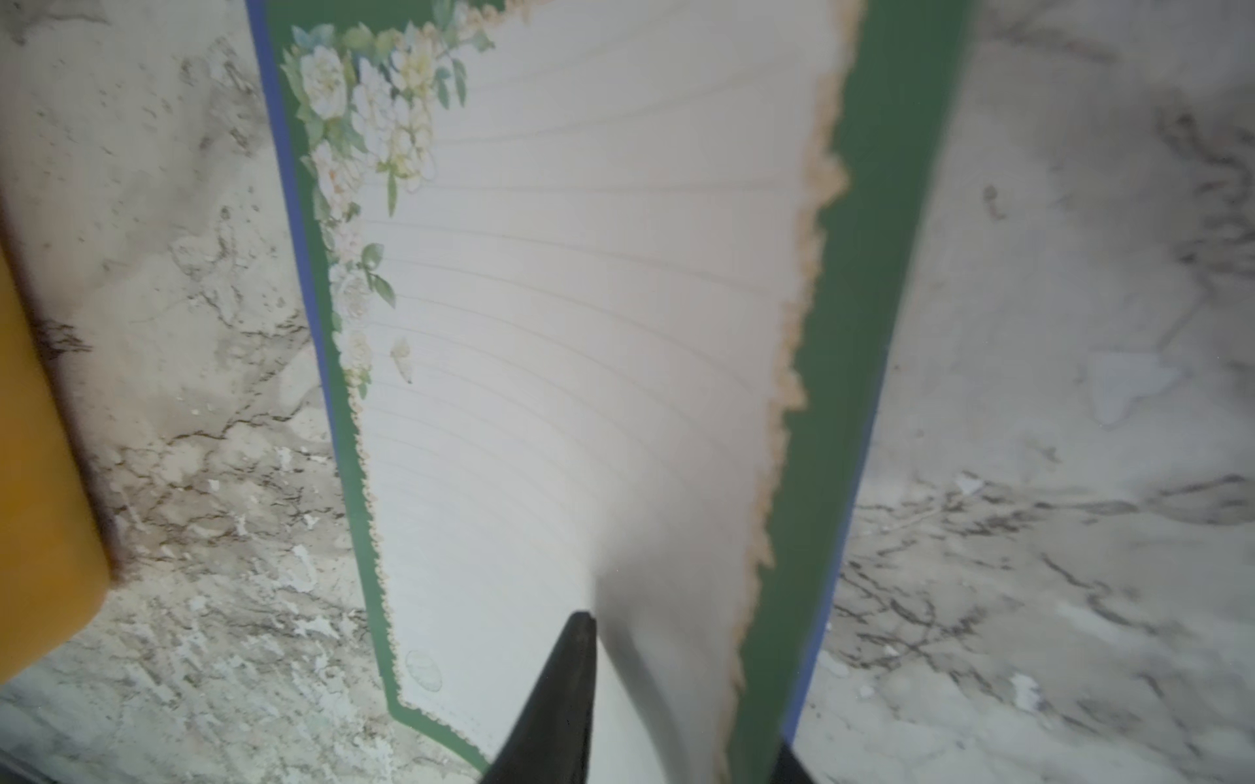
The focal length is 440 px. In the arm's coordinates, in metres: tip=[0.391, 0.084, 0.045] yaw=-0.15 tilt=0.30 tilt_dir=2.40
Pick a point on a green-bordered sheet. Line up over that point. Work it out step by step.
Green-bordered sheet: at (577, 306)
Where the gripper would land: (666, 531)
Error right in the picture ≈ -0.024 m
Error up in the picture ≈ 0.062 m
Picture right, in the arm's axes = (cos(yaw), sin(yaw)) = (cos(-0.15), sin(-0.15)) = (0.989, -0.149)
Picture up, in the arm's axes = (-sin(yaw), cos(yaw)) = (0.149, 0.989)
Move = error right · picture right + error up · picture up = -0.024 · (0.989, -0.149) + 0.062 · (0.149, 0.989) = (-0.014, 0.065) m
Goal = tip + move = (0.391, 0.084) + (-0.014, 0.065) = (0.377, 0.149) m
Distance to move = √((-0.014)² + 0.065²) = 0.066 m
Lined up to begin with (within 0.02 m)? 0.066 ≥ 0.02, so no
